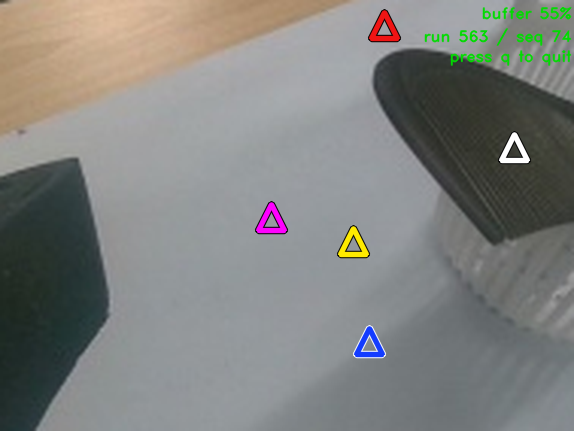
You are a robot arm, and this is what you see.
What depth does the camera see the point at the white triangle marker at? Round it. 14 cm.
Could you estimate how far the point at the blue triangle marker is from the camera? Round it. 24 cm.
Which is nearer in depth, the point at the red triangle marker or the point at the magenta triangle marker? The point at the magenta triangle marker.
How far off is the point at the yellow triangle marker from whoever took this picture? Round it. 26 cm.
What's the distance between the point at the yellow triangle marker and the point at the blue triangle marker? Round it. 4 cm.
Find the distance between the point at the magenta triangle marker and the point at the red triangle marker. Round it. 12 cm.
